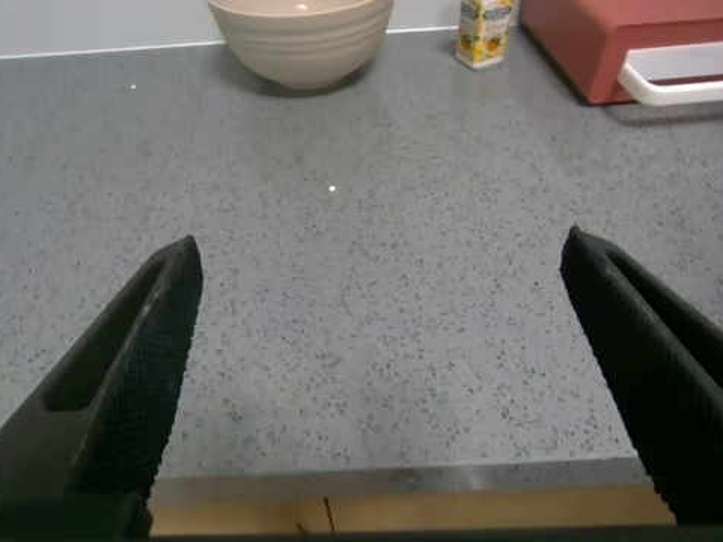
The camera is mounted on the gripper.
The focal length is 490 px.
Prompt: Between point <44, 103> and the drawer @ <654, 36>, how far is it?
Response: Approximately 63.1 cm

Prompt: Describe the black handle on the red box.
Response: The handle is white, not black.

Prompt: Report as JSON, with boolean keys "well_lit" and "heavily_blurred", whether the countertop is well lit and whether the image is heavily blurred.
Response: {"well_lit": true, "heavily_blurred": false}

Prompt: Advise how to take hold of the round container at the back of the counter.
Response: Grip its rim gently and keep it level.

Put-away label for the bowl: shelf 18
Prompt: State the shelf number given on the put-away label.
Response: The label says the bowl goes on shelf 18.

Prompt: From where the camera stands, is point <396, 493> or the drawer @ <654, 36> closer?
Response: Point <396, 493>

